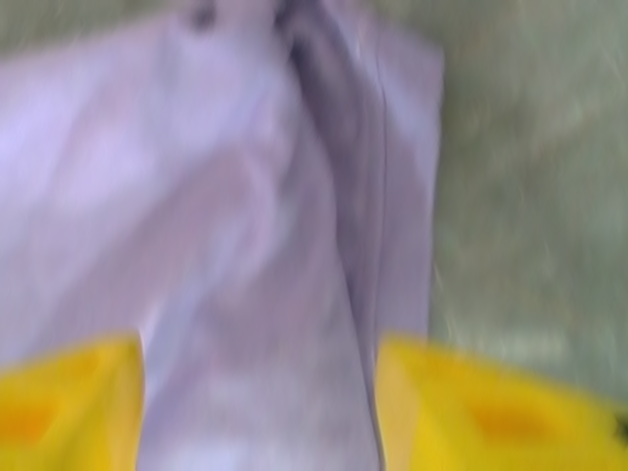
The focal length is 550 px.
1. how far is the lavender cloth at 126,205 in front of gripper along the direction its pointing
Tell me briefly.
That'd be 7.7 centimeters.
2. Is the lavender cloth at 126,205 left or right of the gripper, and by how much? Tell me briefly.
Estimate: 4.1 centimeters left.
